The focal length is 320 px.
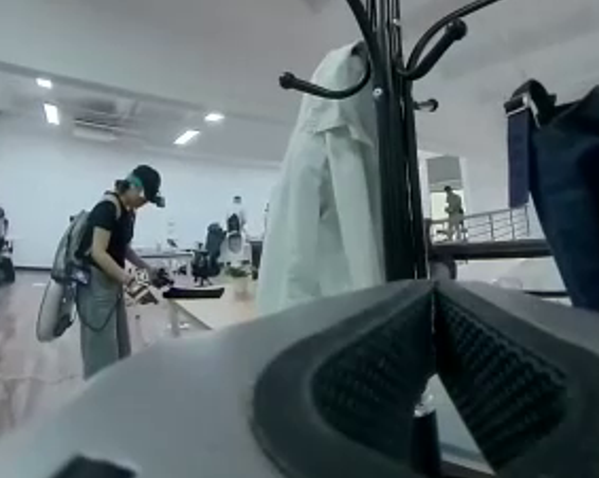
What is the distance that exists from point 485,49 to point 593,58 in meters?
2.014

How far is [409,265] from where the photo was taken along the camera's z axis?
348 millimetres

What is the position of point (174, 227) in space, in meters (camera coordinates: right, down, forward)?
(-2.224, -0.132, 6.137)

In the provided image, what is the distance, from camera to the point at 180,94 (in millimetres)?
2931

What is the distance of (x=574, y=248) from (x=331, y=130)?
1.136 ft

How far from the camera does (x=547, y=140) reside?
0.540 ft

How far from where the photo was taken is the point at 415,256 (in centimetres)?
35.3

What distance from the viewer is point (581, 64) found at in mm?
3318

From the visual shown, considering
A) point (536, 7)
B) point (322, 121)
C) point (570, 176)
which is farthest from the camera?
point (536, 7)

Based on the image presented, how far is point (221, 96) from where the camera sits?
3.148 metres

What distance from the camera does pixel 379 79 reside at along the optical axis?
1.074 ft

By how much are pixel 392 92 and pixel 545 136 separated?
200mm

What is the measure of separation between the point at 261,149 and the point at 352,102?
20.128 ft

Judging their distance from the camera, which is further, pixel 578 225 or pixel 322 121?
pixel 322 121

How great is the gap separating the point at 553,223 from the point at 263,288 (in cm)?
45.4

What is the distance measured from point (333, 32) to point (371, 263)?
391.7 cm

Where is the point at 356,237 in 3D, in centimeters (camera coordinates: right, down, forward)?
(7.5, 0.0, 44.2)

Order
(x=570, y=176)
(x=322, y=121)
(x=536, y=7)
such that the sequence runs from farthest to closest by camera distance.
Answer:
(x=536, y=7) → (x=322, y=121) → (x=570, y=176)

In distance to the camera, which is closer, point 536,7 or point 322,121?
point 322,121

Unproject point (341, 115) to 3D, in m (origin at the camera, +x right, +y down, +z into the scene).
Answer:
(0.052, -0.167, 0.420)

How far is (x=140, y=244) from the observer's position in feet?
19.641

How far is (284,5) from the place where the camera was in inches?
121.82
